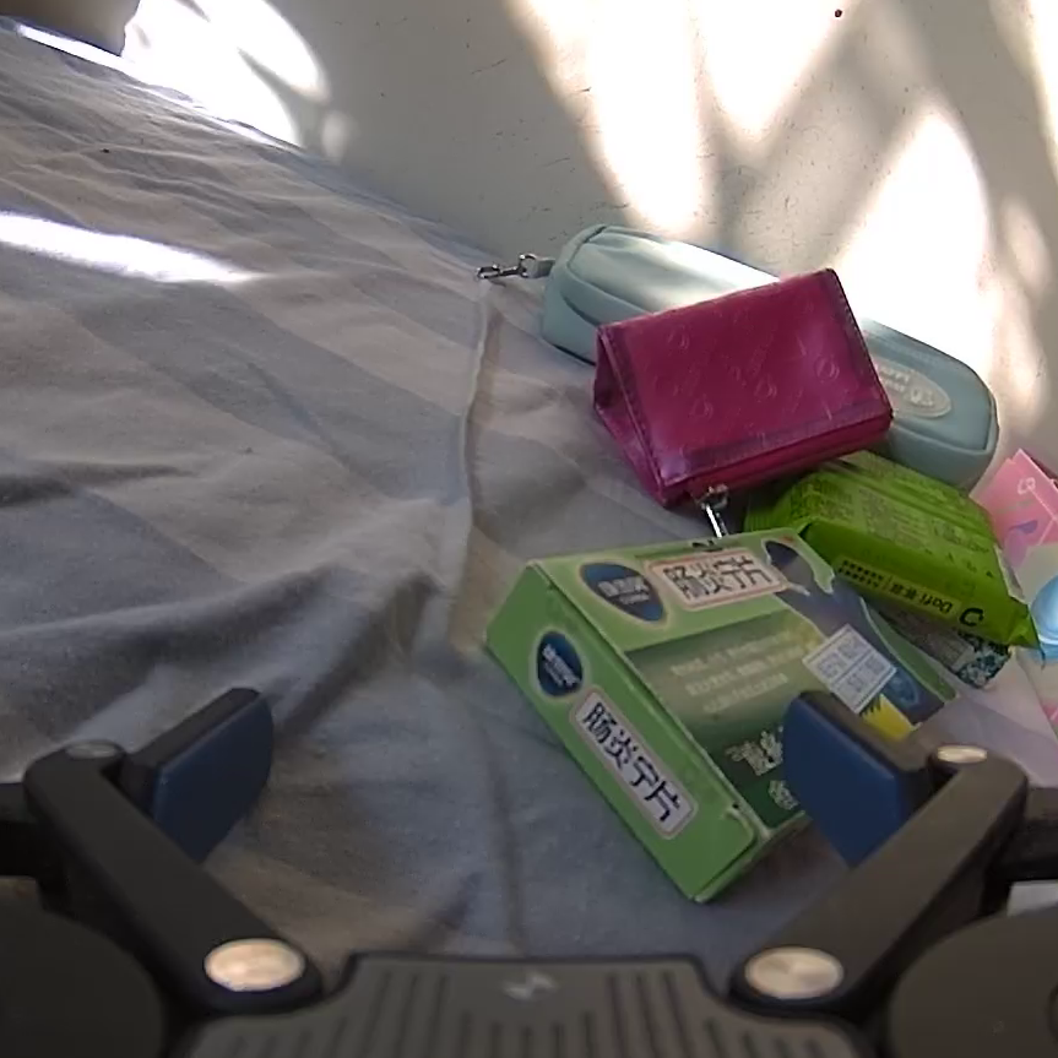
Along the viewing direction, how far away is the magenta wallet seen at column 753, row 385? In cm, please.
32.2
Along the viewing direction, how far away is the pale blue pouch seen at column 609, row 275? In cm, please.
40.0
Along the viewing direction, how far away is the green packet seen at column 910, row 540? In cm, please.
31.4
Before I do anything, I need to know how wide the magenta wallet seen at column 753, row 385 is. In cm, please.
6.9
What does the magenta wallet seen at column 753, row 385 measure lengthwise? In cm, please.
10.4
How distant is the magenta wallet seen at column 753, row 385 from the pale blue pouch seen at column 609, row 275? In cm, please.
10.7
